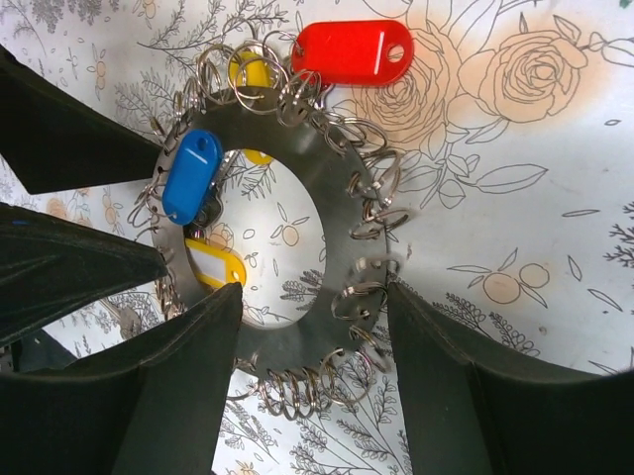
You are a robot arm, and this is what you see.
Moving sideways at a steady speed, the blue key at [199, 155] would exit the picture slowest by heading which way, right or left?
Right.
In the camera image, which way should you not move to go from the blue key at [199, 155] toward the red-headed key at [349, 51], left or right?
Left.
